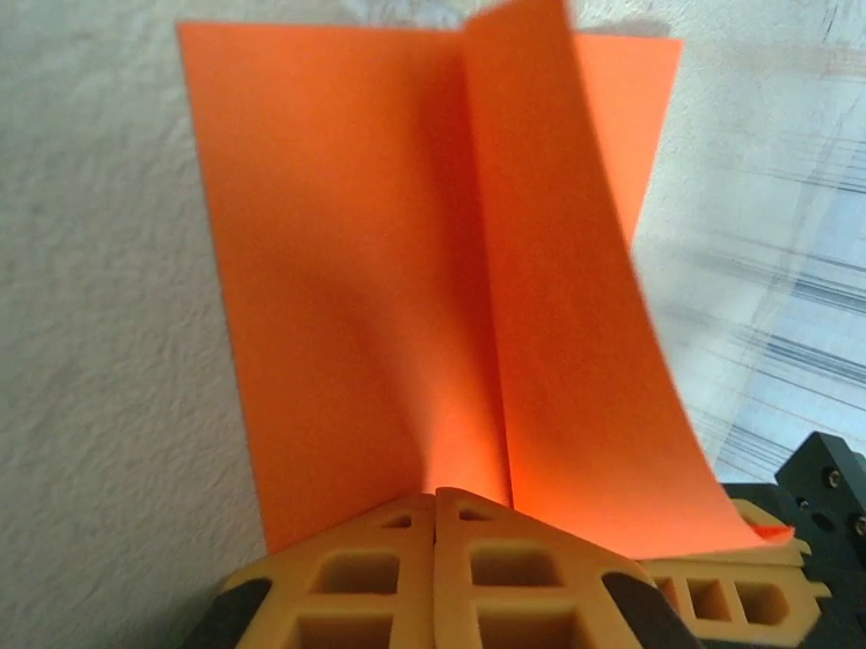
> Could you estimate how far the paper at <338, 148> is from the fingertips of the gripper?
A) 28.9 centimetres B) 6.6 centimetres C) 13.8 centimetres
B) 6.6 centimetres
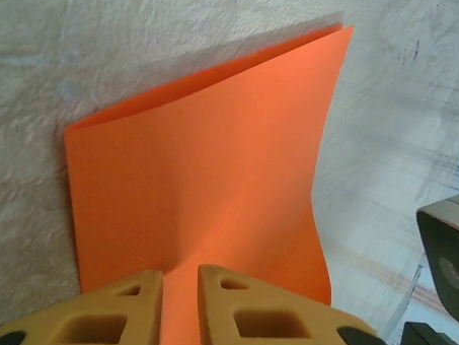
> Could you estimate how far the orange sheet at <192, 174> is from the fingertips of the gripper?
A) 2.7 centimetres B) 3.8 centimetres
A) 2.7 centimetres
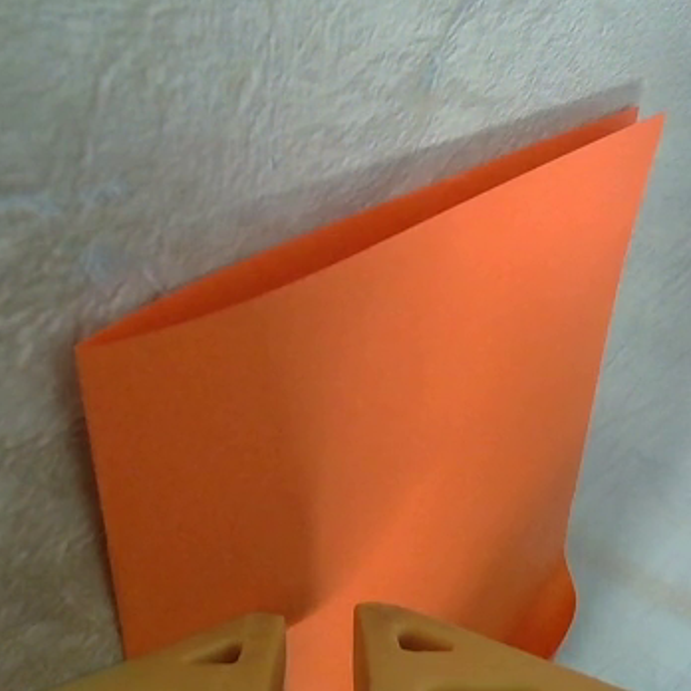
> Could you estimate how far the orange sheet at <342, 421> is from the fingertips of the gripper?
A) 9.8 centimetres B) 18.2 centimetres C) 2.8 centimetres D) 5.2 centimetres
C) 2.8 centimetres
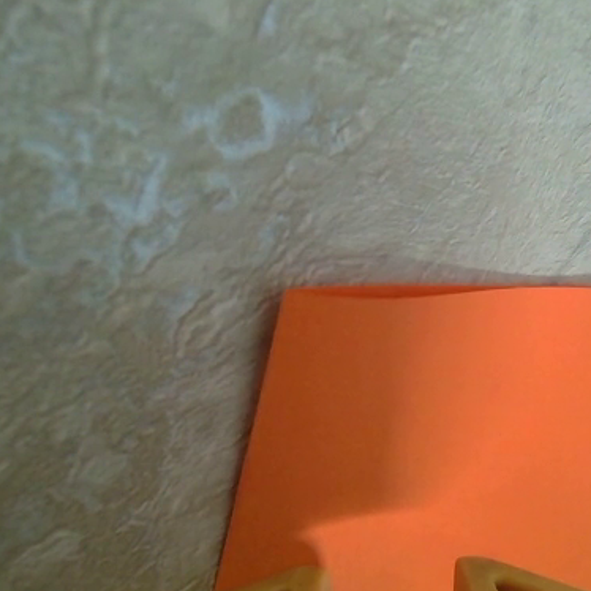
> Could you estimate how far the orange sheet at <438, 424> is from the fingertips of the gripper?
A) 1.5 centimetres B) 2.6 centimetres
B) 2.6 centimetres
